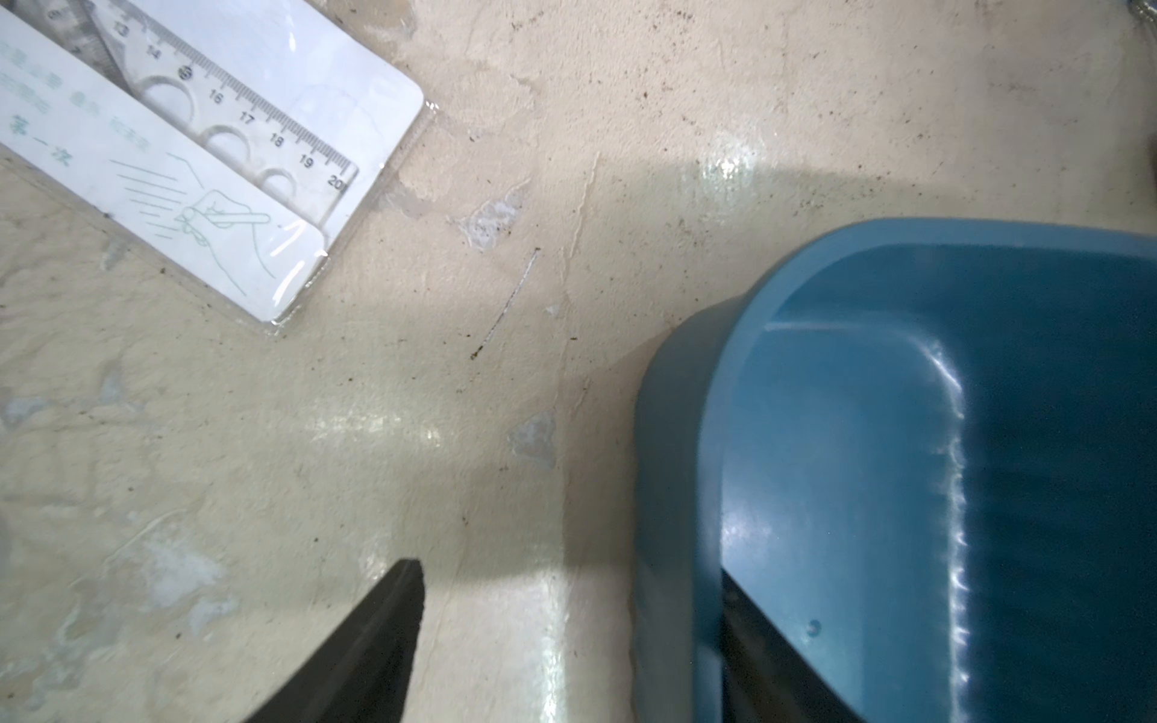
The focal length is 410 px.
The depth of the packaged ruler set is 11.2cm.
